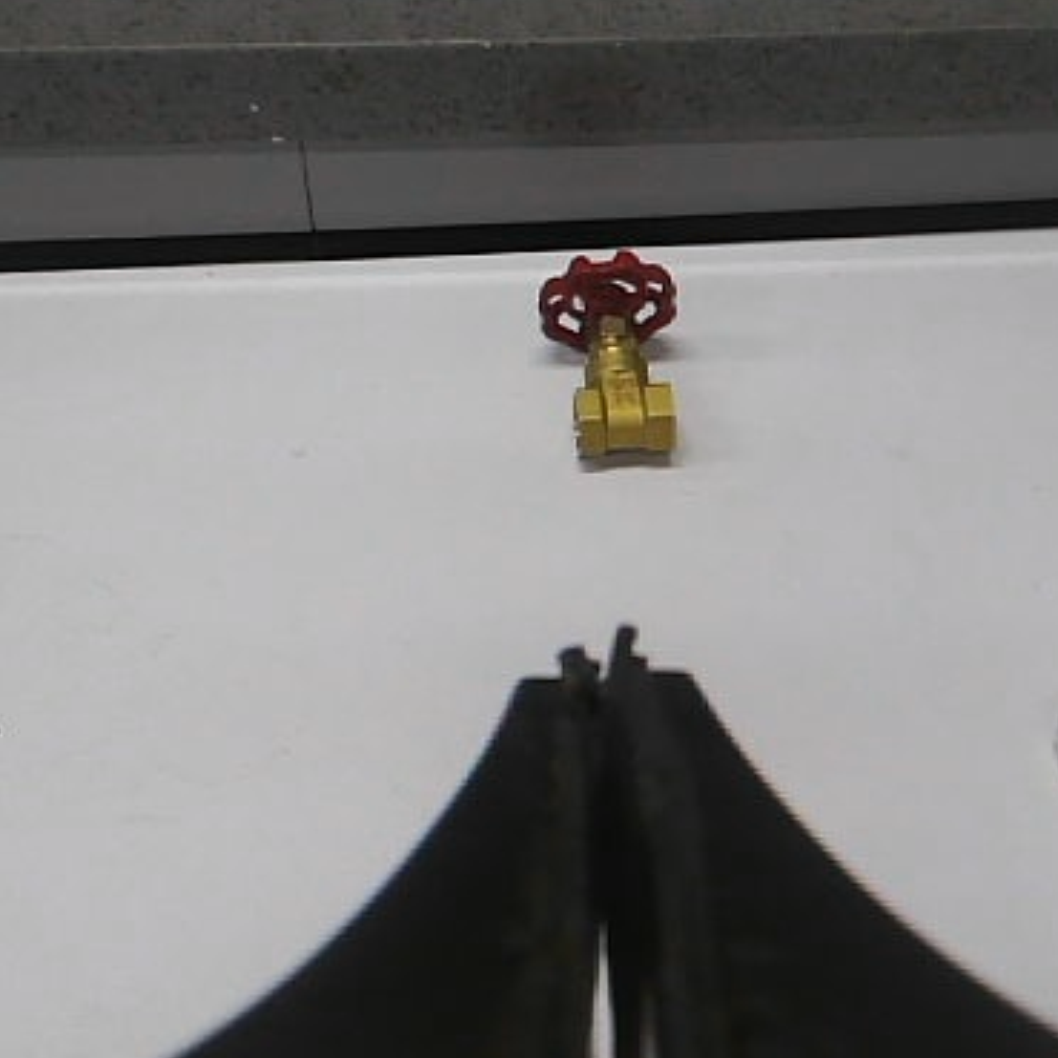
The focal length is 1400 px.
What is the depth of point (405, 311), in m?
0.562
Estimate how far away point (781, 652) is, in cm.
43.5
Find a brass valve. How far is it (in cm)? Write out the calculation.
Position in the image: (623, 408)
Endpoints: (581, 388), (661, 382)
Size in the image = √((661 - 581)² + (388 - 382)²) = 80 px
Real size ≈ 2.8 cm
Depth = focal length · real size / size in the image = 1400 · 2.8 / 80 = 49.0 cm
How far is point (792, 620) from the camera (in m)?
0.445
